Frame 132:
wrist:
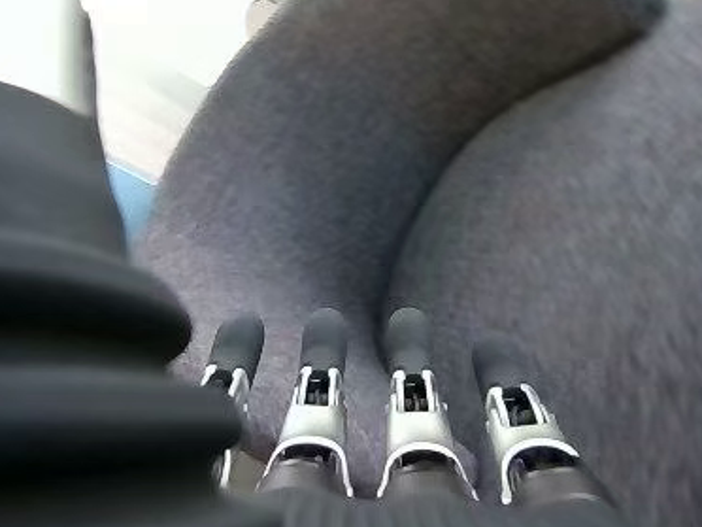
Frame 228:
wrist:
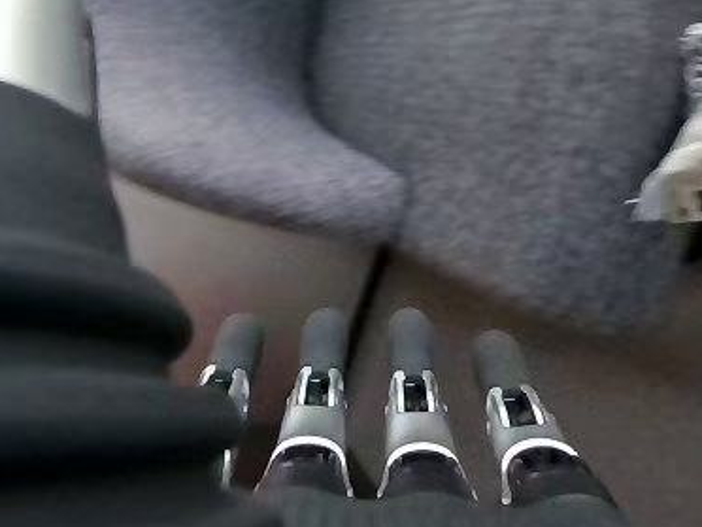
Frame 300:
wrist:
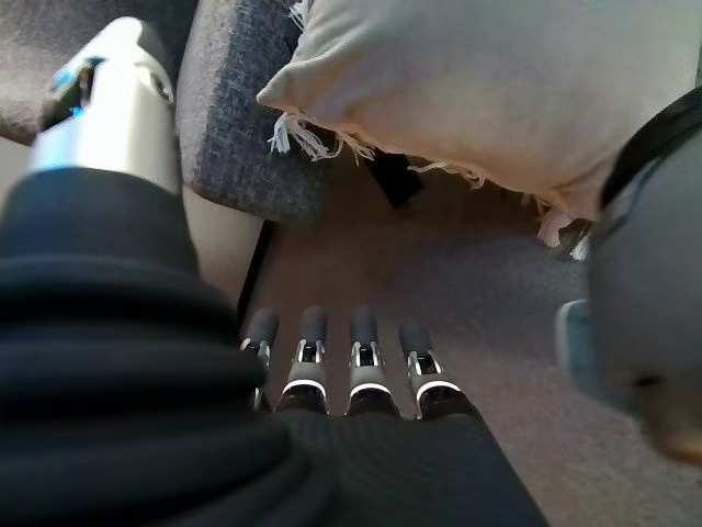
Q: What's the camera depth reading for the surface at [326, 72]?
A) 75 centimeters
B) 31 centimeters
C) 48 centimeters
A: B
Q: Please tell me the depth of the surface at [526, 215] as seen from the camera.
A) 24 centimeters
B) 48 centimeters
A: B
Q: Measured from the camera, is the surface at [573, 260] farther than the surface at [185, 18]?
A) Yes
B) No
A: B
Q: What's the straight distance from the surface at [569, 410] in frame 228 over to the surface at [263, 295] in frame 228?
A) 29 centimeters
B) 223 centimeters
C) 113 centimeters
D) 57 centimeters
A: D
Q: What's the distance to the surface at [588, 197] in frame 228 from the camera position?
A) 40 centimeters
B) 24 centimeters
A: A
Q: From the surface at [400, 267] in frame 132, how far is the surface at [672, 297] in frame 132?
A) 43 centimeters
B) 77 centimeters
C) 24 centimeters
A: A
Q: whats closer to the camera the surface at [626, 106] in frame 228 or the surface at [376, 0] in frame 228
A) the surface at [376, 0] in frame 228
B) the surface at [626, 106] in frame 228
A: B
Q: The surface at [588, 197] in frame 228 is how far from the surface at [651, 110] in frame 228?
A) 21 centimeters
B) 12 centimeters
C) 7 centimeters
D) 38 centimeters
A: C
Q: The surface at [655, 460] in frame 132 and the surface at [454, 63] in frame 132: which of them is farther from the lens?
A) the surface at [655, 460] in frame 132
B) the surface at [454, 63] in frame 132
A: B
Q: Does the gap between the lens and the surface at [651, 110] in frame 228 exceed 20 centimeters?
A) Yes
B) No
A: A
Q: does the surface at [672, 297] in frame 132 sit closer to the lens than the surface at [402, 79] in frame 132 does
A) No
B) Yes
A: B
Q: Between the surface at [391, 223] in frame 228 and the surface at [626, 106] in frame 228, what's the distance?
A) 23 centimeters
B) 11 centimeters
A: A
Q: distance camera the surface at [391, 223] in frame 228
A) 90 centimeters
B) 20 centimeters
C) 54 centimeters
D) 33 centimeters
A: C
